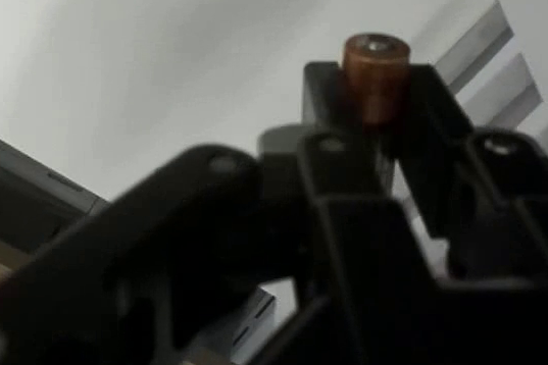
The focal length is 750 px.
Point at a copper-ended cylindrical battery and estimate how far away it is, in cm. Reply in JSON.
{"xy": [375, 63], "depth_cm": 15.1}
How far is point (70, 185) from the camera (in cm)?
117.4
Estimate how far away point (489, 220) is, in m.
0.110
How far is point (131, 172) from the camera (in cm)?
43.2
